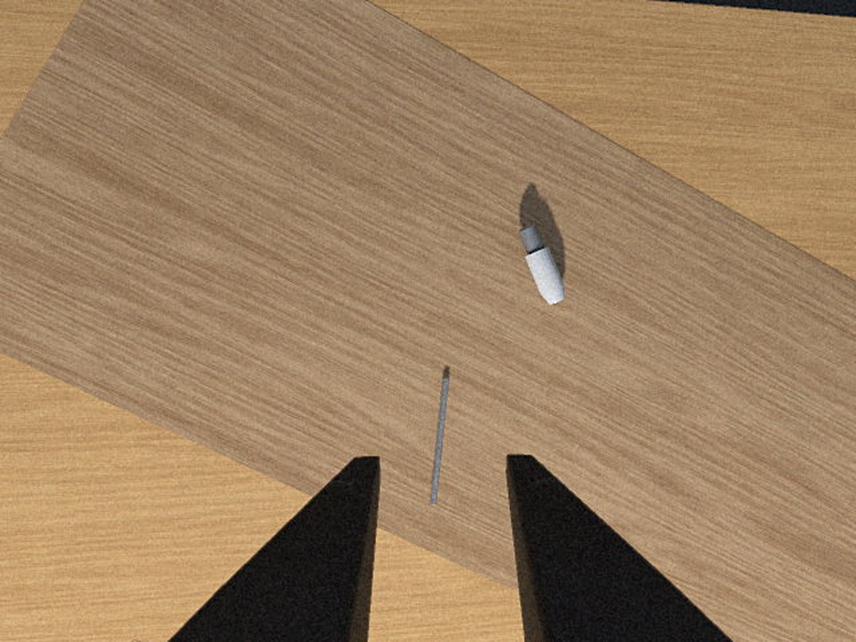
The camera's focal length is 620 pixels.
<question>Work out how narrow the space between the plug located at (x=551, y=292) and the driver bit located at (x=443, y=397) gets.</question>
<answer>About 6 cm.</answer>
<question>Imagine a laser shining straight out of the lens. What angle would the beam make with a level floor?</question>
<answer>About 80 degrees.</answer>
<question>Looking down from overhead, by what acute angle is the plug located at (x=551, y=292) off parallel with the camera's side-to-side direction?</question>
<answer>About 67 degrees.</answer>
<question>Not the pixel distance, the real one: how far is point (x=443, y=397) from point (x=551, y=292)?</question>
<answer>About 8 cm.</answer>
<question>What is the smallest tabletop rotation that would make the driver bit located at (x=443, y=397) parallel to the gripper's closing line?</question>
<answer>About 83 degrees.</answer>
